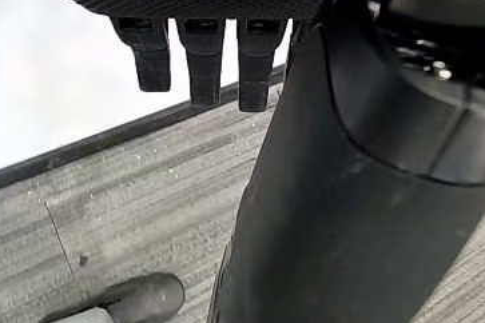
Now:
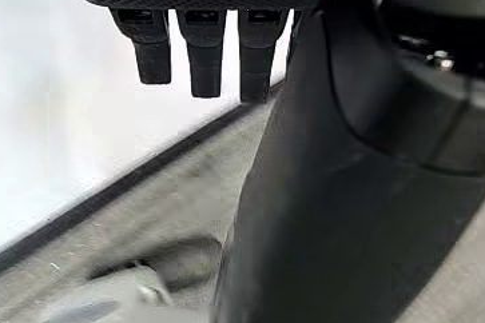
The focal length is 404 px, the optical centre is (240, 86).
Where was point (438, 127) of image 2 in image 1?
on the gripper
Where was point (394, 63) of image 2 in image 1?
on the gripper
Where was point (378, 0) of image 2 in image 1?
on the gripper
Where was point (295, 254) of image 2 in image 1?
on the gripper
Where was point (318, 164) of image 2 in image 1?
on the gripper
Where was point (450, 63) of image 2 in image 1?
on the gripper
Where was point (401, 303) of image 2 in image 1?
on the gripper
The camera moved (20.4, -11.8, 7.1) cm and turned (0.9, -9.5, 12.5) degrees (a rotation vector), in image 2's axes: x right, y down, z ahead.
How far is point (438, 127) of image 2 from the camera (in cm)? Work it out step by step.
Same point in image 1: it moves with the camera, so can't triangulate
Depth ≈ 6.0 cm
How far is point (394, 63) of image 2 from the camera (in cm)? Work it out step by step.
Same point in image 1: it moves with the camera, so can't triangulate
Depth ≈ 5.9 cm
